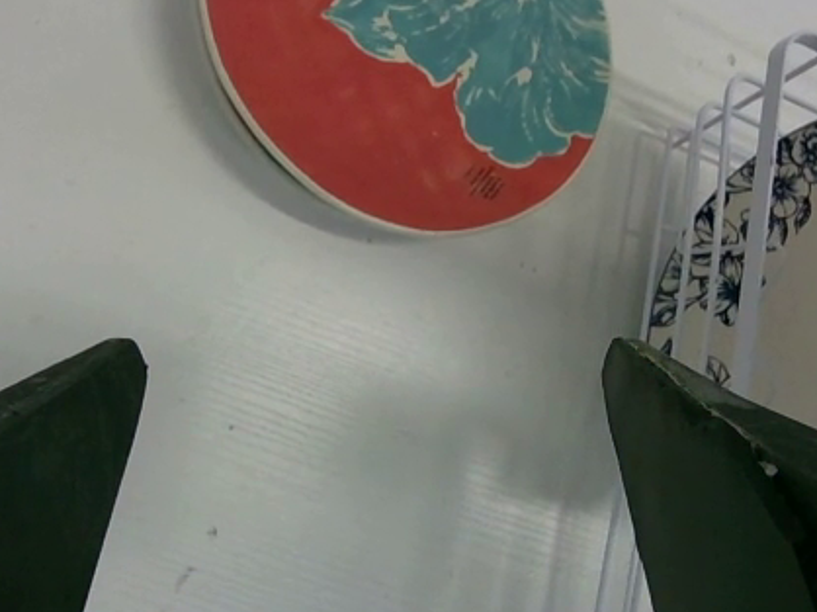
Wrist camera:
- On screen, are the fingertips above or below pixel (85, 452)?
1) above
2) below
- 1
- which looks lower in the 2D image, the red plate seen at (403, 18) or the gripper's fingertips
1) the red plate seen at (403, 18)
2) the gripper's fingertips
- 2
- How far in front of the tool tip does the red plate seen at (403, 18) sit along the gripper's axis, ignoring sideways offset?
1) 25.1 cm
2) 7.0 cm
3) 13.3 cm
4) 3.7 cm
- 1
